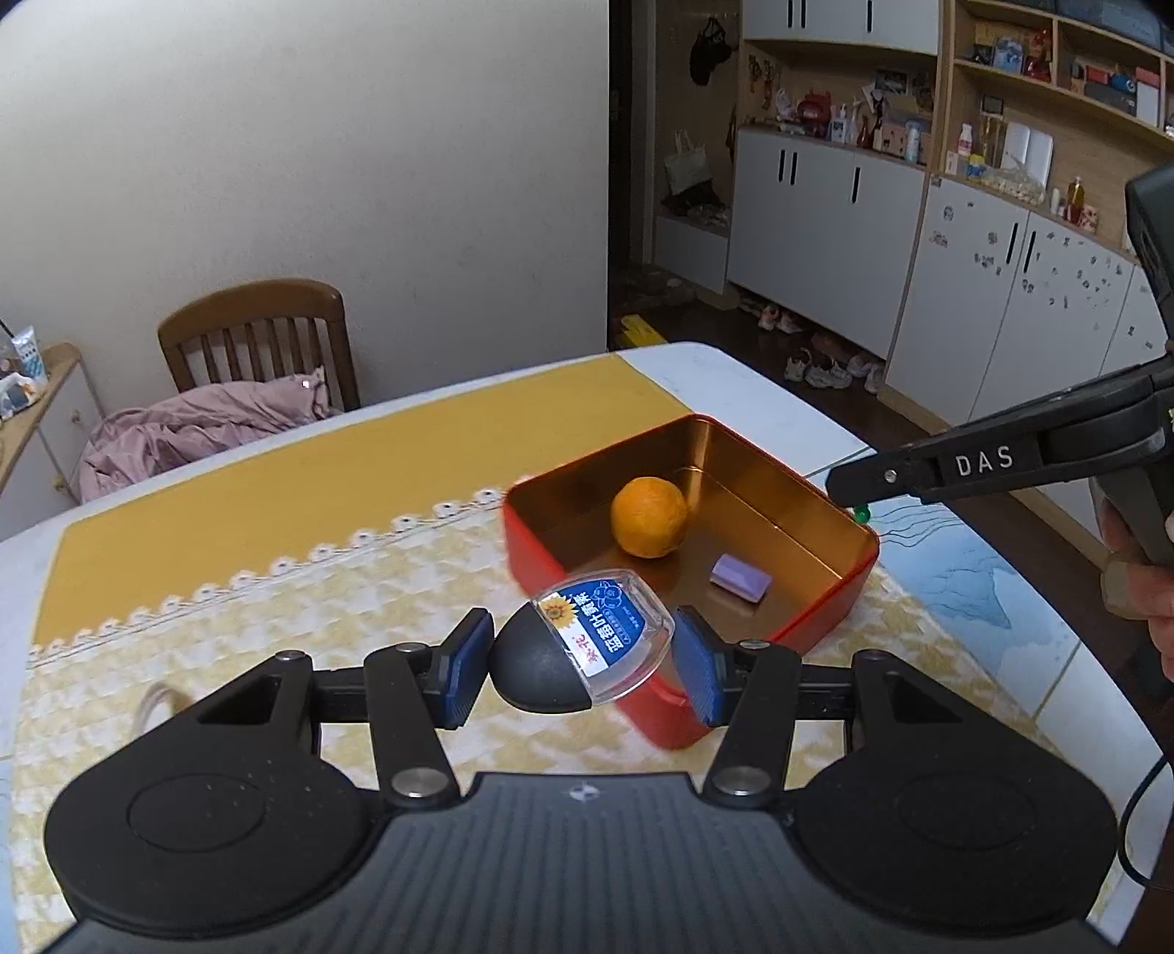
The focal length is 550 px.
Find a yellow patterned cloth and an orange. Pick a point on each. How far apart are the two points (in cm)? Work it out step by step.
Yellow patterned cloth: at (331, 580), depth ≈ 36.6 cm
Orange: at (650, 516), depth ≈ 34.7 cm
Gap across the image ≈ 23.0 cm
Depth gap = 36.6 − 34.7 = 1.9 cm
Distance = √(gap across the image² + depth gap²) = √(23.0² + 1.9²) = 23.1 cm
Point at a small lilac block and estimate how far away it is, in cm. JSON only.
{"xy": [742, 578], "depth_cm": 34.3}
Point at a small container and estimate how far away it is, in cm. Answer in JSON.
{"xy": [580, 650], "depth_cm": 14.1}
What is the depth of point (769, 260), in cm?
225.2
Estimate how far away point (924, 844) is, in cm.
4.2
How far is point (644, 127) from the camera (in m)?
2.508
